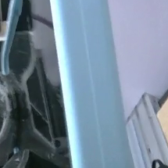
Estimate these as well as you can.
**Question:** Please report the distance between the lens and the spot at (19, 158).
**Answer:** Approximately 12.4 cm

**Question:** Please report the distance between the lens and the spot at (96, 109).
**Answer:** Approximately 6.8 cm

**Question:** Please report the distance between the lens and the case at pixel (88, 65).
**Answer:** Approximately 7.0 cm

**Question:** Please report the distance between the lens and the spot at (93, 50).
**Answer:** Approximately 7.1 cm

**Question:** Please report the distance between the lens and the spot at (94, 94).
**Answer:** Approximately 6.9 cm

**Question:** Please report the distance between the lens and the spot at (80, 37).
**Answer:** Approximately 7.0 cm

